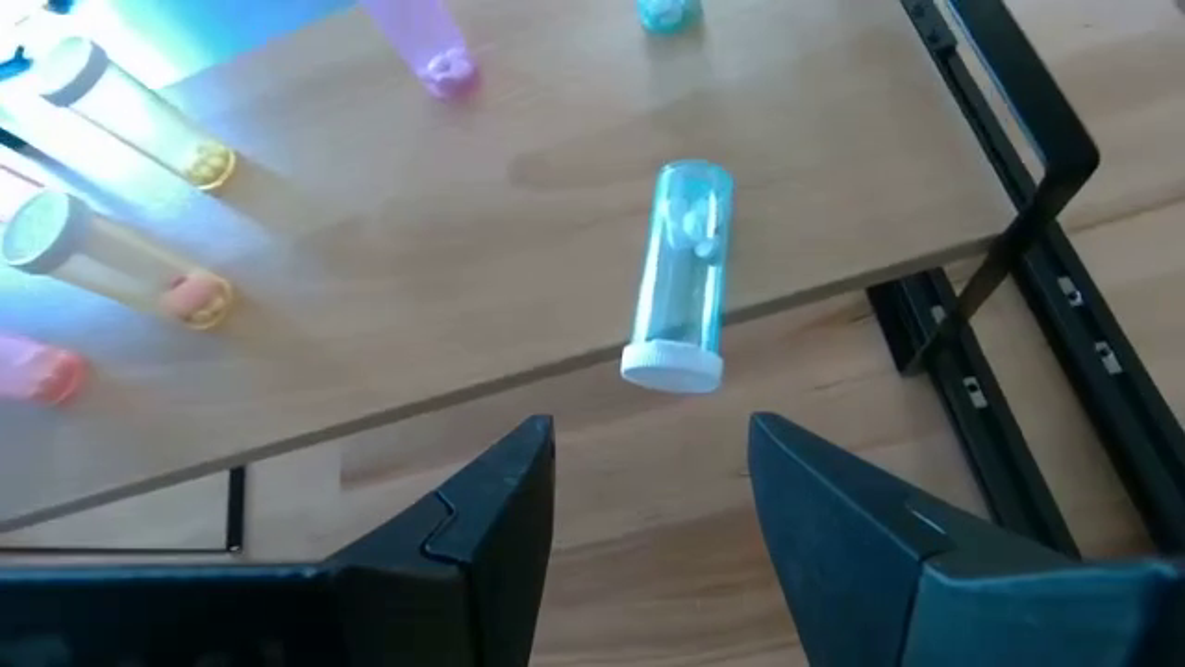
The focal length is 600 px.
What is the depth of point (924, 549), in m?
0.061
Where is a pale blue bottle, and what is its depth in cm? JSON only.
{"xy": [673, 362], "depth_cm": 15.6}
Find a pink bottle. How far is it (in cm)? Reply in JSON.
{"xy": [43, 369], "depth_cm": 23.0}
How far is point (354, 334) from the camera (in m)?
0.209
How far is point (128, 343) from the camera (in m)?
0.240
